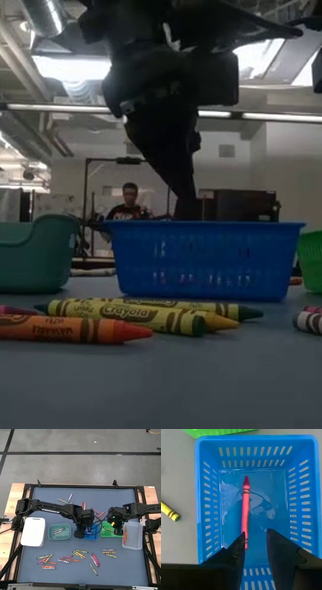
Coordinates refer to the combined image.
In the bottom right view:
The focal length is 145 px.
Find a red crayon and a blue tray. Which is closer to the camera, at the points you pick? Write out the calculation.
Red crayon: pixel (245, 509), depth ≈ 17.9 cm
Blue tray: pixel (203, 496), depth ≈ 13.9 cm
Comparison: 13.9 < 17.9
Closer to the camera: blue tray
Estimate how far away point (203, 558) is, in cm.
13.4
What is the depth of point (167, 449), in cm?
18.9
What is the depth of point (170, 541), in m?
0.187
